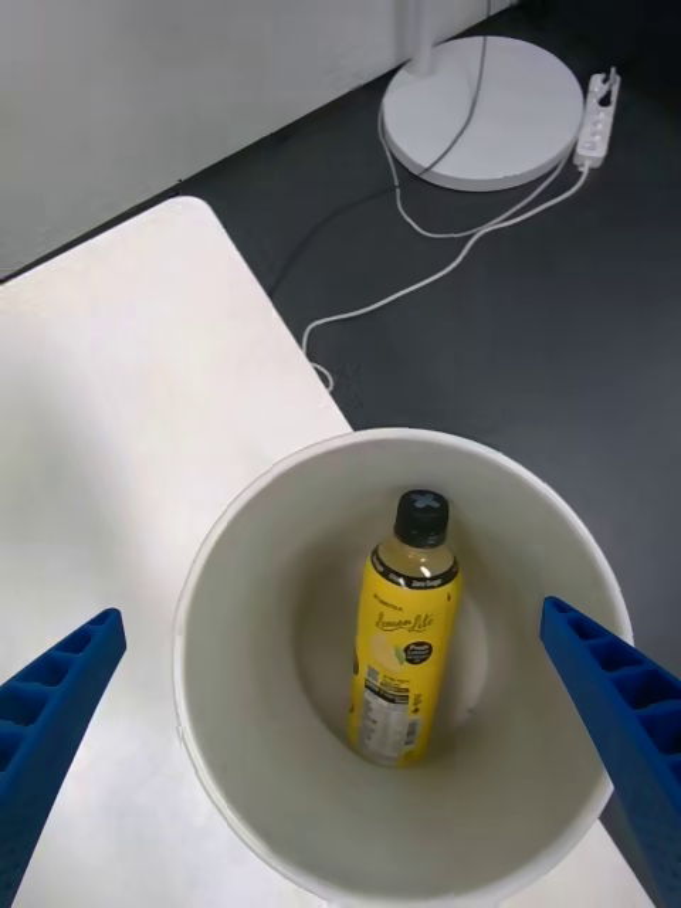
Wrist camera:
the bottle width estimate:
5.9 cm
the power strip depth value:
155.7 cm
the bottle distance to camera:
33.6 cm
